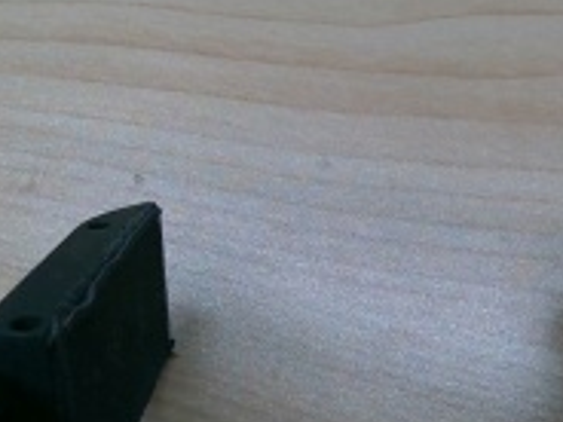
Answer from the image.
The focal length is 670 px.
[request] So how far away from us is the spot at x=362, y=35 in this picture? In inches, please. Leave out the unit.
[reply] 5.3
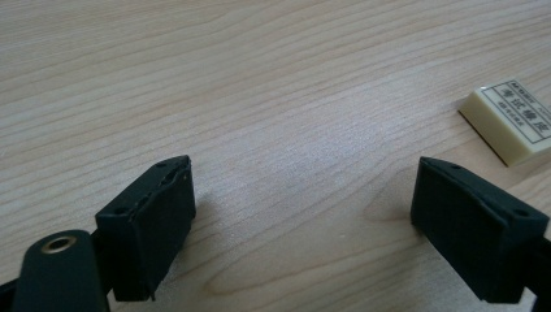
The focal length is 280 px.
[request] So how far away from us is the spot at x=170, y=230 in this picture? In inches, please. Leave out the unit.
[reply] 2.9
